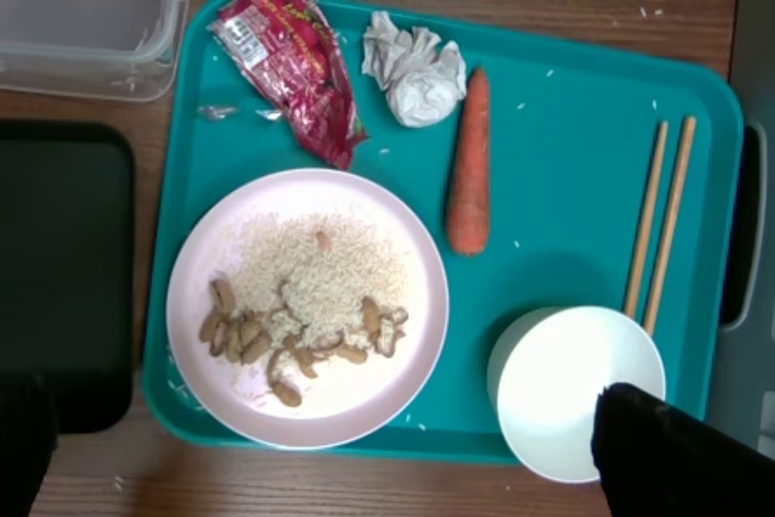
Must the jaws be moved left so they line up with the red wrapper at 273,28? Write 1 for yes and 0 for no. 1
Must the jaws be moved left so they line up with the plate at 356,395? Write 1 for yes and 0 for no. 0
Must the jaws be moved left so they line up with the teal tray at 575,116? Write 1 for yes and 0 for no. 0
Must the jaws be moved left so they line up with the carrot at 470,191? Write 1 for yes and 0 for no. 0
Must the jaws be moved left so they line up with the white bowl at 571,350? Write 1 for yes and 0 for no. 0
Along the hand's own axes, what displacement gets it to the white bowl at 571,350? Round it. Shift 0.17 m to the right, 0.19 m down and 0.24 m forward.
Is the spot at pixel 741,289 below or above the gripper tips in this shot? The spot at pixel 741,289 appears above the gripper tips in the shot.
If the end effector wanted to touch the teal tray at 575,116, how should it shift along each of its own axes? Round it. The TCP reaches the teal tray at 575,116 after a tool-frame translation of 0.18 m to the right, 0.05 m down and 0.33 m forward.
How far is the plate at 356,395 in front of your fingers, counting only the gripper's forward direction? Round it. About 0.22 m along the axis.
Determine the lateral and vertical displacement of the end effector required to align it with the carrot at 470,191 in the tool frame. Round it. The alignment correction needed for the carrot at 470,191 in gripper coordinates is 0.10 m to the right and 0.09 m down.
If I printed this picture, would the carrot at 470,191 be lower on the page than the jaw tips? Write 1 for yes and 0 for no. 0.
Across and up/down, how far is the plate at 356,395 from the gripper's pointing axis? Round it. The in-plane displacement from the gripper axis to the plate at 356,395 amounts to 0.02 m to the right and 0.22 m down.
